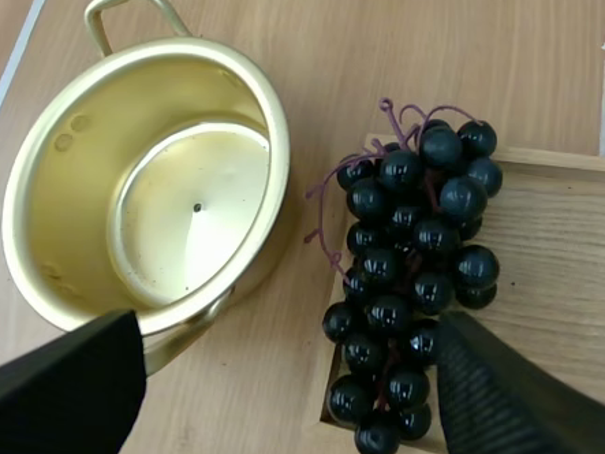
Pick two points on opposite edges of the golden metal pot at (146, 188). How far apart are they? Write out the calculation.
True span ≈ 16.1 cm
Edges: (36, 124), (283, 248)
Span in the image = √((283 − 36)² + (248 − 124)²) = 276 px
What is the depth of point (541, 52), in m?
0.316
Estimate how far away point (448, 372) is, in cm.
10.6
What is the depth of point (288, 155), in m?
0.256
